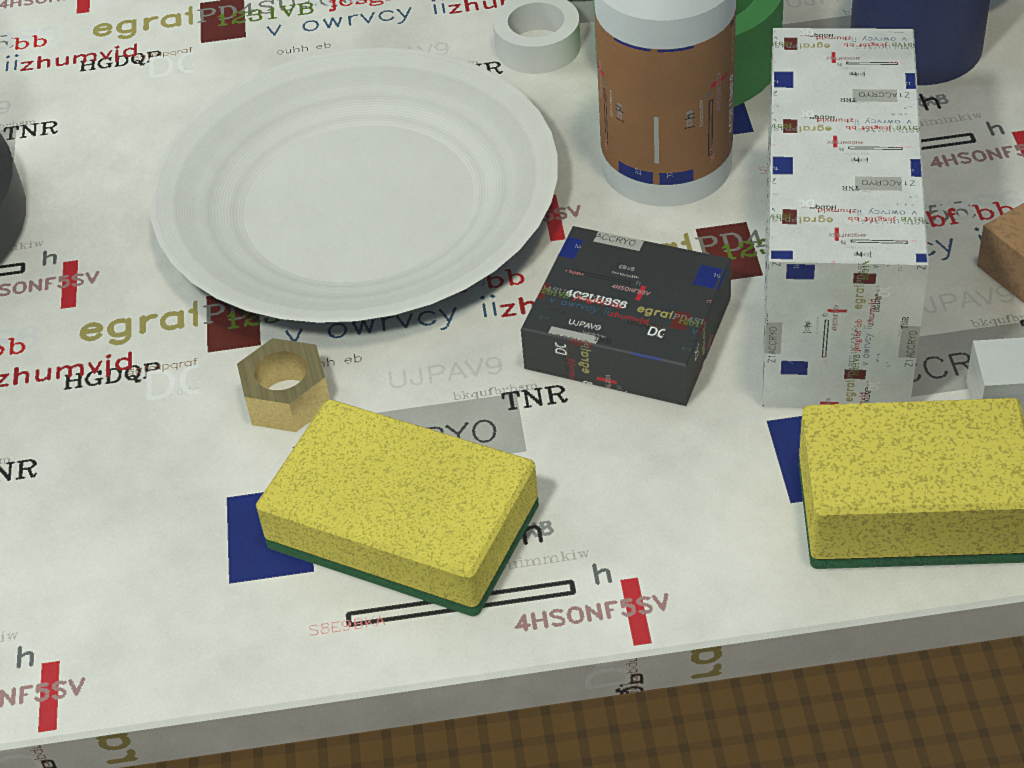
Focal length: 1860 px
How much farther the plate at 353,184 is than the box at 843,218 from the camera: 17.5 centimeters.
The real-world distance between the box at 843,218 and the nut at 275,370 is approximately 27.8 centimeters.
The real-world distance between the spot at 306,100 and the plate at 353,184 is approximately 6.9 centimeters.
The nut at 275,370 sits 89.2 centimeters from the camera.
Between the spot at 76,419 and the spot at 296,213, the distance is 16.5 centimeters.
The distance of the spot at 795,757 from the spot at 411,321 is about 88.7 centimeters.
